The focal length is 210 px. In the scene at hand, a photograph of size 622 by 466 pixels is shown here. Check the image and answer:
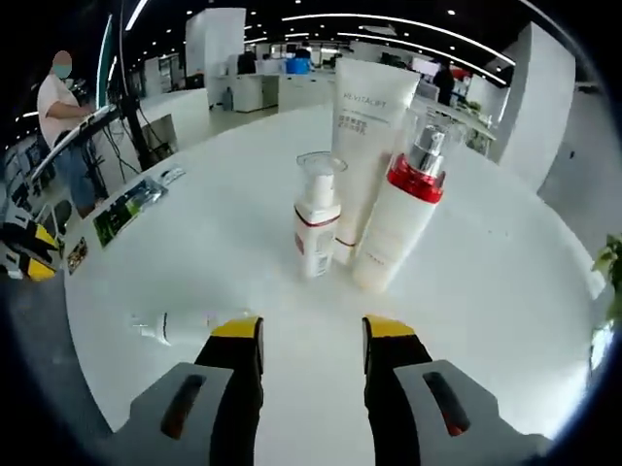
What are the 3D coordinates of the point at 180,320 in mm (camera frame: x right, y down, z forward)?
(-108, 75, 130)

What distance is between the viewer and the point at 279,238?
0.235m

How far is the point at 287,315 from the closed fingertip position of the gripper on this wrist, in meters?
0.062

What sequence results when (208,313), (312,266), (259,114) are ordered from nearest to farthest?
(208,313), (312,266), (259,114)

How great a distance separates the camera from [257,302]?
17.9 centimetres

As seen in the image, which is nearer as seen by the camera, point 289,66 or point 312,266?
point 312,266

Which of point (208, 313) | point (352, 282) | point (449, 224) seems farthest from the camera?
point (449, 224)

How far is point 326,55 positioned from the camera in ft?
13.045

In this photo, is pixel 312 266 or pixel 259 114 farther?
pixel 259 114

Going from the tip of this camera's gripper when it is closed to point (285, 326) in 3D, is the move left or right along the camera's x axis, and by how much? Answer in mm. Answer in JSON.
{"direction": "left", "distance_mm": 35}

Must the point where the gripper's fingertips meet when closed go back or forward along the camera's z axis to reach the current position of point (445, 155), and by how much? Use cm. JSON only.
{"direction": "back", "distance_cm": 3.6}

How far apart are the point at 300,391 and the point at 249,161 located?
0.363m

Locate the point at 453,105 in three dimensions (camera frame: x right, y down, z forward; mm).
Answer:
(2838, -2490, 2842)

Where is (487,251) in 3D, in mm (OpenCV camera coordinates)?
(279, 37, 238)

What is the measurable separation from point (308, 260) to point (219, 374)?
0.125 meters

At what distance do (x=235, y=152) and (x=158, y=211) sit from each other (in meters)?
0.202

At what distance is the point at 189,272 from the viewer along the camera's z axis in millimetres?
192

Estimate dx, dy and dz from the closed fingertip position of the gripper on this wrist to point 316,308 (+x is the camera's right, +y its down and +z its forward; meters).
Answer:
(-0.008, 0.018, 0.052)

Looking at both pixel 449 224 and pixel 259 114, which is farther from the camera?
pixel 259 114

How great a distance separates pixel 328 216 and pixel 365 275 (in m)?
0.074

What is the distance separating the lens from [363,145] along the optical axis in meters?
0.126

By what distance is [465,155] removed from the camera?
0.535 m

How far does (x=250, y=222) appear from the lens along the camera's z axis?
24.8 centimetres

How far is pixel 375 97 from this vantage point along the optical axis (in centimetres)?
10.4

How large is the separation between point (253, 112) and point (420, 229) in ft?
12.424

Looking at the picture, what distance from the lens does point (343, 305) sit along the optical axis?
18.3cm

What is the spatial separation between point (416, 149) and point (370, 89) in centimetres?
4.7
